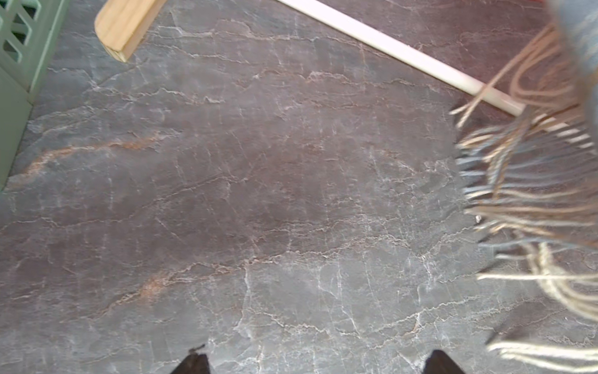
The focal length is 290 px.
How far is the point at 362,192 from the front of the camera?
0.820 feet

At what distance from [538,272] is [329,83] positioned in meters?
0.253

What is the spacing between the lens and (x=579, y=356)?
0.780ft

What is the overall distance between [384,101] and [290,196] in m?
0.130

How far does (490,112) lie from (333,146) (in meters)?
0.182

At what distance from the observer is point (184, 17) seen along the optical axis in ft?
0.891

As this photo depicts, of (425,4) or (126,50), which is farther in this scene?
(425,4)

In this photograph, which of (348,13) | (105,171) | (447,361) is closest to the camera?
(447,361)

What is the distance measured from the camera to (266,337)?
203 mm

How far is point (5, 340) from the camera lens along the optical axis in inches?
7.11

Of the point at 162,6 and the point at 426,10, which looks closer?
the point at 162,6

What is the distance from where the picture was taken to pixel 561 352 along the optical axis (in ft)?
0.775

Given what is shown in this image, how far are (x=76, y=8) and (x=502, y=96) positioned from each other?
38.7 centimetres

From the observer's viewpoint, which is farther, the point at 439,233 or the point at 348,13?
the point at 348,13

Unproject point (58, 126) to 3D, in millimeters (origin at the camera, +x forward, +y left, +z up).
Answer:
(225, 173, 41)

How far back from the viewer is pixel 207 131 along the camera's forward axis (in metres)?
0.243

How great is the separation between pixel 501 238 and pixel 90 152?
1.138 ft

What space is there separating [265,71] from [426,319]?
0.788ft

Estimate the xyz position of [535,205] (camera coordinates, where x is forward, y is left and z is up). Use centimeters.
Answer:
(27.7, -23.5, -1.8)

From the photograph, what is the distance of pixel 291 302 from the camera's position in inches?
8.40

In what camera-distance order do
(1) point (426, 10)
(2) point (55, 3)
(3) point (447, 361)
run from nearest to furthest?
(3) point (447, 361), (2) point (55, 3), (1) point (426, 10)

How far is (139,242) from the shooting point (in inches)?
8.27

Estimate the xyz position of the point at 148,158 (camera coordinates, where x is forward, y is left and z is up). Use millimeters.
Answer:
(229, 112, 20)
